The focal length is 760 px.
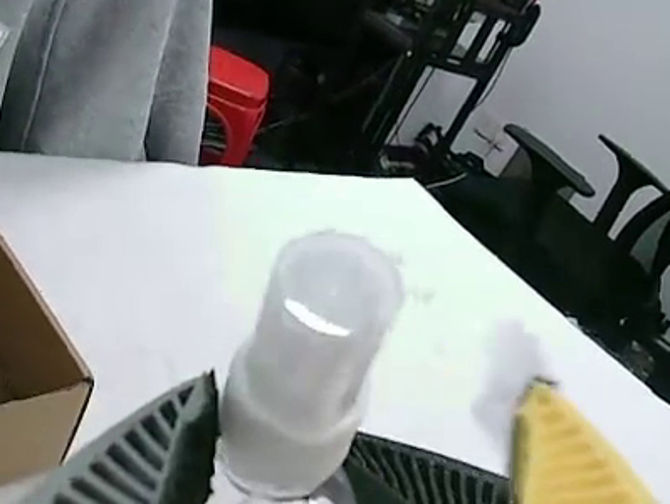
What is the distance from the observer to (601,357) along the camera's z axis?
0.62 meters

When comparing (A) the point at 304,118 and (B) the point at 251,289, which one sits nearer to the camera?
(B) the point at 251,289

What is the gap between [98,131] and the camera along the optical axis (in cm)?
51.6

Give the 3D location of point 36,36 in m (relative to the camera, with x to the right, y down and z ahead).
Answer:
(-0.188, -0.136, 0.464)

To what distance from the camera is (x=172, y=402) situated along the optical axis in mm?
113

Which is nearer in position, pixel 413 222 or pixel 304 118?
pixel 413 222

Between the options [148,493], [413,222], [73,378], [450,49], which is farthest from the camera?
[450,49]

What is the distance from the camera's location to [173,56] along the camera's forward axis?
1.714 feet

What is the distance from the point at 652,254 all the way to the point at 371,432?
157.8 cm

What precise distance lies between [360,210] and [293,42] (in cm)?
195.8

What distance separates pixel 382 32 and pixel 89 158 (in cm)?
189.8

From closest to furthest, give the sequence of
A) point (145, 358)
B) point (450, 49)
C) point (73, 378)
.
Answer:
point (73, 378), point (145, 358), point (450, 49)

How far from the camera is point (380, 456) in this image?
6.37 inches

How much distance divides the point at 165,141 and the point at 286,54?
200.2 centimetres

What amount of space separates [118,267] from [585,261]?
140.8 cm

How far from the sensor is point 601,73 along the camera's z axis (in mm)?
2603

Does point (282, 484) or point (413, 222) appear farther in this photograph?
point (413, 222)

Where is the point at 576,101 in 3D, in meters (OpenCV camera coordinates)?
(0.829, -0.518, 2.671)

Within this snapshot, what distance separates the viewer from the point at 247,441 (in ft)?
0.40

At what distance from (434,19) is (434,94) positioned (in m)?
0.71

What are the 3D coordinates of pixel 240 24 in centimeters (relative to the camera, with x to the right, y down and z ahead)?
(-30.3, -73.4, 241.8)

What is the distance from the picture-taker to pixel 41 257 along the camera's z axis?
42.1cm

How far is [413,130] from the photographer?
303.6 centimetres
